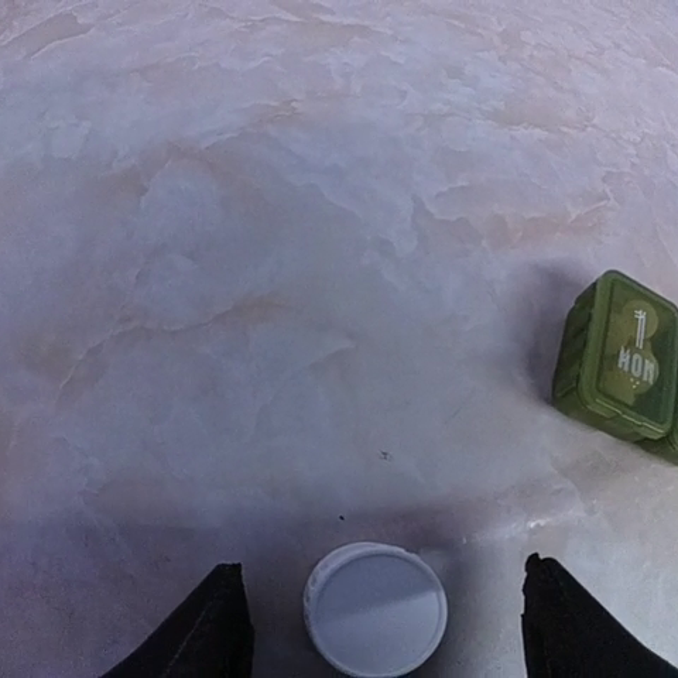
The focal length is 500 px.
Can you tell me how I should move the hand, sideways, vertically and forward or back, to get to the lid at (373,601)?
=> 0.003 metres to the left / 0.001 metres down / 0.003 metres back
